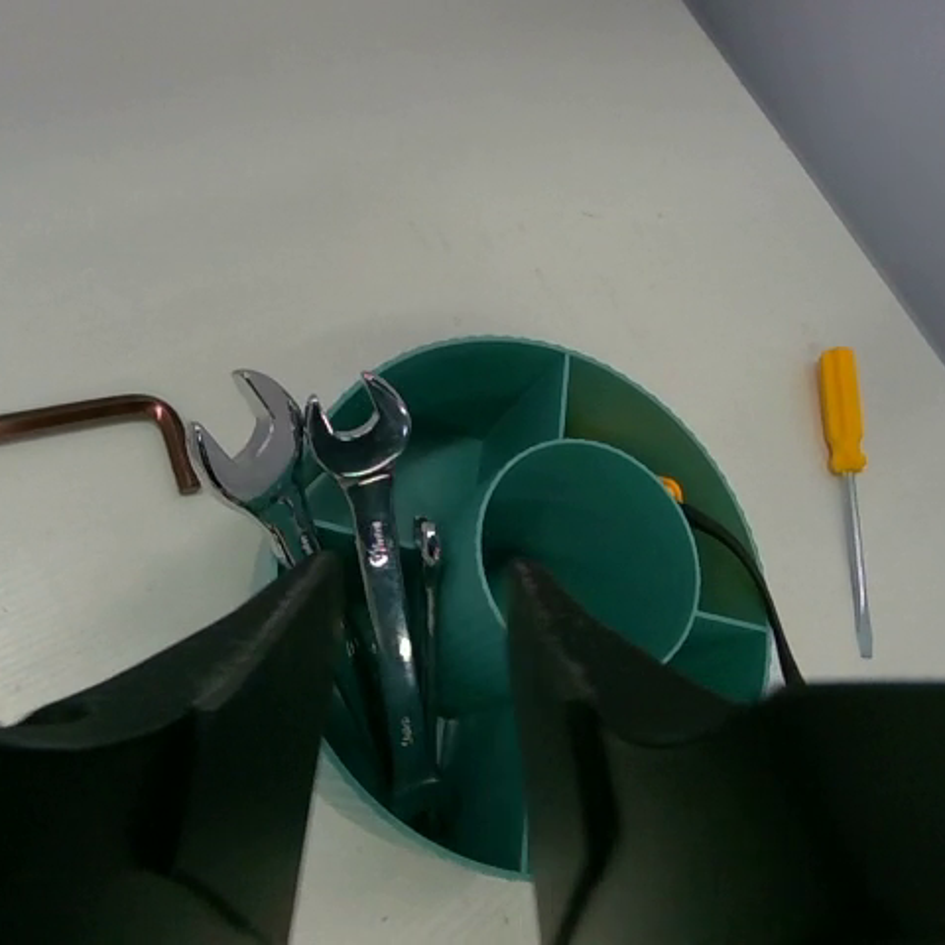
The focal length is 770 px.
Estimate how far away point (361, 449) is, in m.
0.176
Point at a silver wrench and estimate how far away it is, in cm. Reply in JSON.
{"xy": [361, 457], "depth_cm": 17.6}
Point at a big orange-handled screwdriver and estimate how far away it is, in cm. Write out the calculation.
Position in the image: (837, 369)
Opposite edges: (834, 349), (869, 656)
Size in pixels = √((869 − 834)² + (656 − 349)²) = 309 px
Actual size ≈ 15.6 cm
Distance from the camera = focal length × actual size ÷ size in pixels = 770 × 15.6 ÷ 309 = 38.9 cm
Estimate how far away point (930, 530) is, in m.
0.401
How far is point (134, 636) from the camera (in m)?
0.251
